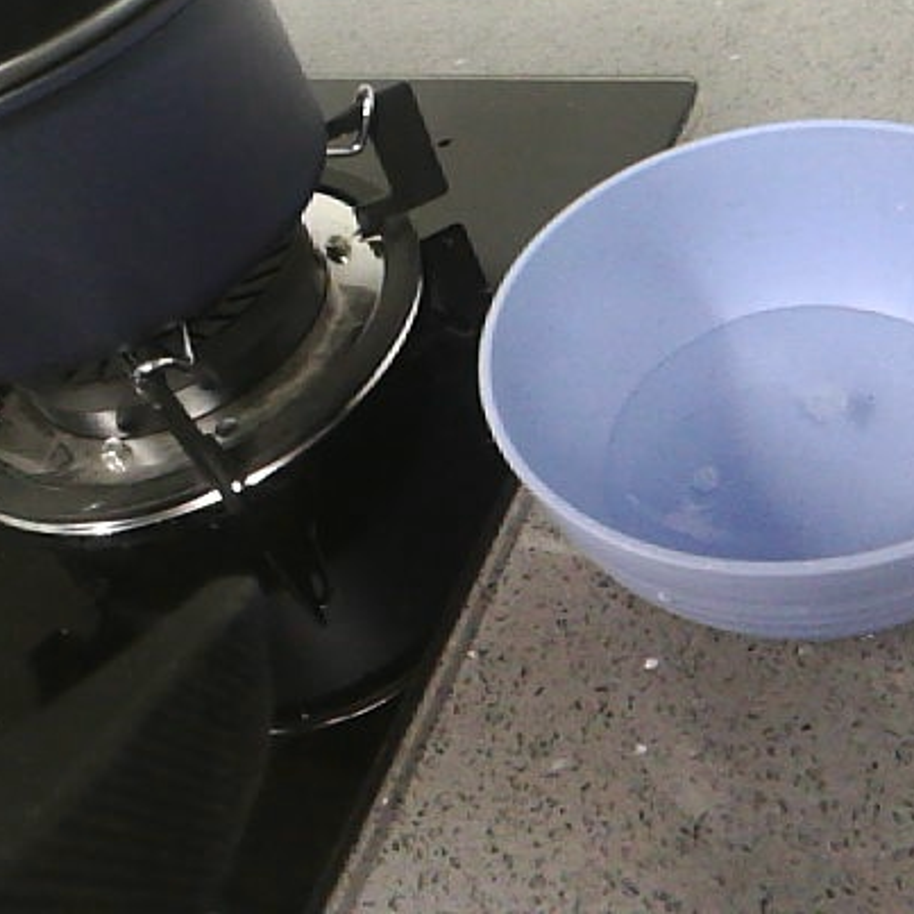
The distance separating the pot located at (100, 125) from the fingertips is nine inches.
